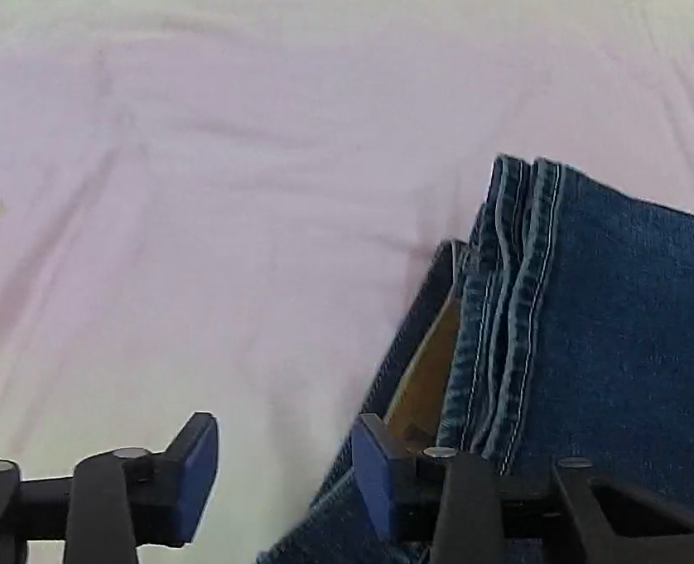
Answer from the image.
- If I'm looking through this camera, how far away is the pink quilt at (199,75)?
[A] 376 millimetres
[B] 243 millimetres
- [A]
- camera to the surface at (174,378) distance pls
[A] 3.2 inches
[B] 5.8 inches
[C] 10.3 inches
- [C]
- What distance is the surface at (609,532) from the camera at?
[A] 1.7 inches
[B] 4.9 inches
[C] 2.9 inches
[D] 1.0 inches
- [C]
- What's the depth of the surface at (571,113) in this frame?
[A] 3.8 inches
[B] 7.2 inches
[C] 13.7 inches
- [C]
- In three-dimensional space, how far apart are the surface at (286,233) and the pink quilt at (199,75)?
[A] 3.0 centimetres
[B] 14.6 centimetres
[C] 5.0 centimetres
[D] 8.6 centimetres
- [B]
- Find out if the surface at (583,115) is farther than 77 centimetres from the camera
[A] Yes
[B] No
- [B]
